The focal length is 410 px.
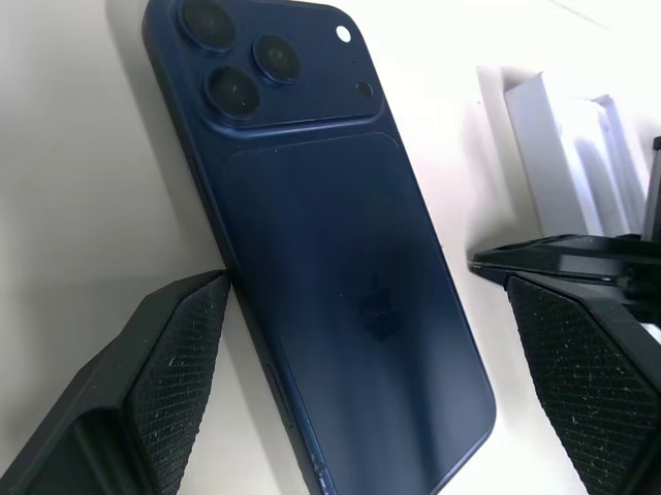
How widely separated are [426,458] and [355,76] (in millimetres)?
116

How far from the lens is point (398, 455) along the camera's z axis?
0.351 ft

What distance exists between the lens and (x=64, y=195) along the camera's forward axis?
0.090m

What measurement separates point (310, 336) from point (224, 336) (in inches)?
0.97

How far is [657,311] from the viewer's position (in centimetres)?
15.1

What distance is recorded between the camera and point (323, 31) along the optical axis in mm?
124

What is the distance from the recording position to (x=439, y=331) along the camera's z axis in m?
0.128

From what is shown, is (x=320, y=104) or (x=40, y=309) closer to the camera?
(x=40, y=309)

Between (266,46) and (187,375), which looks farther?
(266,46)

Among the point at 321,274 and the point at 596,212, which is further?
the point at 596,212

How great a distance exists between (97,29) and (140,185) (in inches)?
1.62

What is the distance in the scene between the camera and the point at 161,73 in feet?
0.312

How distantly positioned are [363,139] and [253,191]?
4.4 cm

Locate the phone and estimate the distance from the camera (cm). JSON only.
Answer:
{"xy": [341, 278], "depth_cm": 10.9}

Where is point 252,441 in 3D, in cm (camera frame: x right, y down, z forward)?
(-2.0, 5.0, 10.5)

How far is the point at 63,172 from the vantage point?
91mm

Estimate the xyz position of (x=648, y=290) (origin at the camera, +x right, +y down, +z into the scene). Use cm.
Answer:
(12.1, 1.6, 15.3)

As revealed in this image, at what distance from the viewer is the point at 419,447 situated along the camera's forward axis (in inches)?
4.43
